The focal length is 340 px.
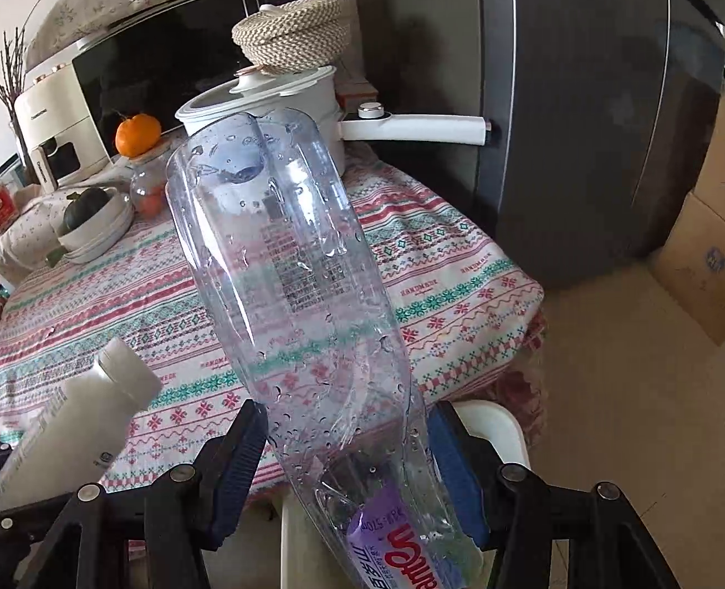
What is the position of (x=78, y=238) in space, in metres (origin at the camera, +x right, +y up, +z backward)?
(-0.473, 0.105, -0.421)

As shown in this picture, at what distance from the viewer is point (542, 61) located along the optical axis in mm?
314

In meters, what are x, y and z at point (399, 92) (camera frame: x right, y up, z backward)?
(0.084, 0.441, -0.648)

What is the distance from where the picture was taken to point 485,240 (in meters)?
0.366

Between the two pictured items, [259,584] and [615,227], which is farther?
[615,227]

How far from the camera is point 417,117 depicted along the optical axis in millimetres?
410

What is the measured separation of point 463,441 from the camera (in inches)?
3.59

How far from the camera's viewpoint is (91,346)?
1.097ft

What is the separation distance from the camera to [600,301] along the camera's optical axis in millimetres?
688

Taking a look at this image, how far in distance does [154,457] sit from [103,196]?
0.494m

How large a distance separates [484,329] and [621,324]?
62.0cm

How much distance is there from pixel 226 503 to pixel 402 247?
34.1cm

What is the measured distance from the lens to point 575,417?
1.688ft

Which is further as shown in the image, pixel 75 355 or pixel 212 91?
pixel 212 91

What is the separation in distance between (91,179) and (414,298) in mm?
712

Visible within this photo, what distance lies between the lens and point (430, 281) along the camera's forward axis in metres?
0.345

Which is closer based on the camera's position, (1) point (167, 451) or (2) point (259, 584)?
(1) point (167, 451)

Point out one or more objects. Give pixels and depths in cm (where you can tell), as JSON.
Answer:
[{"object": "clear plastic bottle", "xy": [291, 290]}, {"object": "cardboard box", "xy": [723, 239]}, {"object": "pale rectangular container", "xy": [503, 428], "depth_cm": 29.2}]
